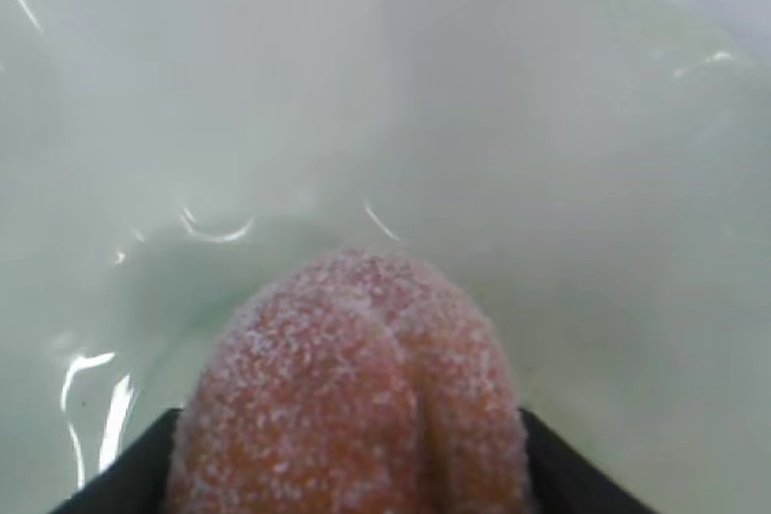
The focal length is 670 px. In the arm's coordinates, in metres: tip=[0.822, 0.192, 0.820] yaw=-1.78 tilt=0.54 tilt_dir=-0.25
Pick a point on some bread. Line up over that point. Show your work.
Bread: at (347, 453)
Where the gripper would land: (347, 456)
Error right in the picture ≈ -0.002 m
Error up in the picture ≈ 0.004 m
Picture right, in the arm's axes = (cos(yaw), sin(yaw)) = (cos(-1.78), sin(-1.78)) = (-0.208, -0.978)
Picture up, in the arm's axes = (-sin(yaw), cos(yaw)) = (0.978, -0.208)
Move = error right × picture right + error up × picture up = -0.002 × (-0.208, -0.978) + 0.004 × (0.978, -0.208) = (0.004, 0.001) m
New position = tip + move = (0.822, 0.192) + (0.004, 0.001) = (0.826, 0.193) m
Distance to move = √(0.004² + 0.001²) = 0.004 m
Lined up before moving (within 0.02 m)? 0.004 < 0.02, so yes
